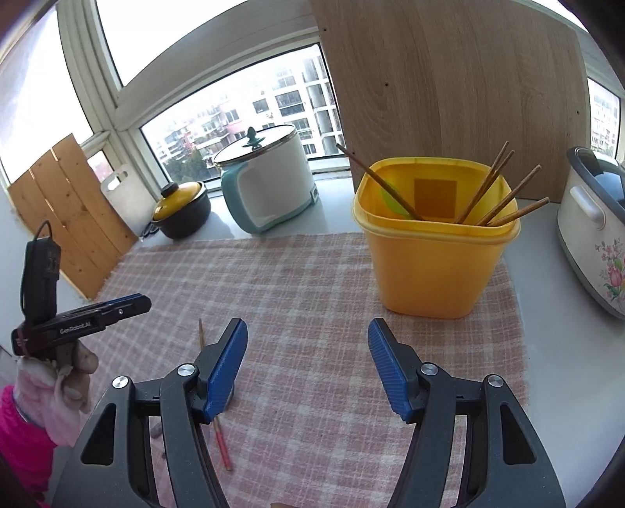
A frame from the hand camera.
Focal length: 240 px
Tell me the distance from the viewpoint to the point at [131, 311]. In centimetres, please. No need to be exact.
20 centimetres
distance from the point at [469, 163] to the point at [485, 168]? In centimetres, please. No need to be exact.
2 centimetres
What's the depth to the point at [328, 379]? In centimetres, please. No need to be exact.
23 centimetres
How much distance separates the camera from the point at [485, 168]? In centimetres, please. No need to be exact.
18 centimetres
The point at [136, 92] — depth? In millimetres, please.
418 millimetres
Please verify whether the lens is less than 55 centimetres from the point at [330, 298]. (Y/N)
Y
